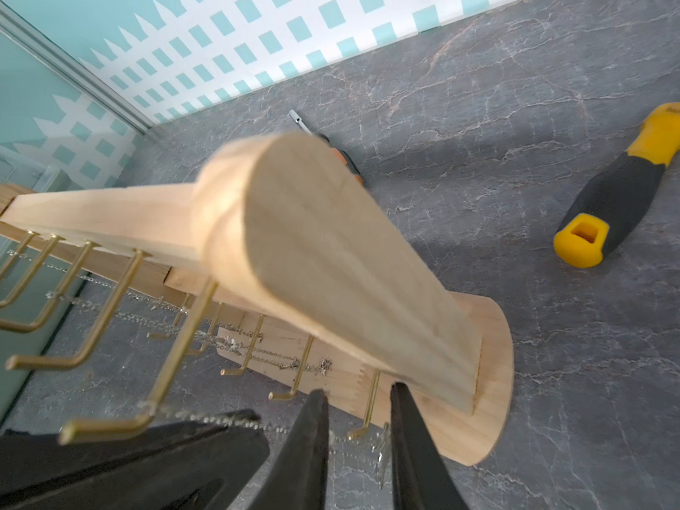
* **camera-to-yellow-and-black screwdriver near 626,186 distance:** 0.166 m
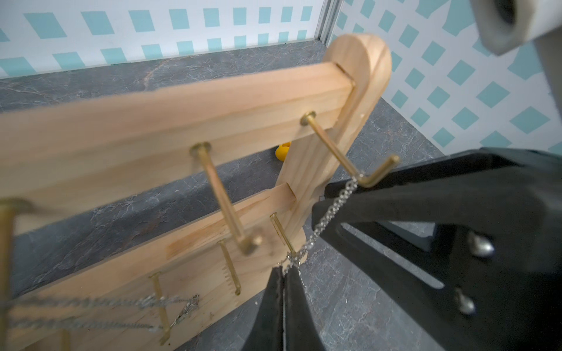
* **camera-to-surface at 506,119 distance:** 0.326 m
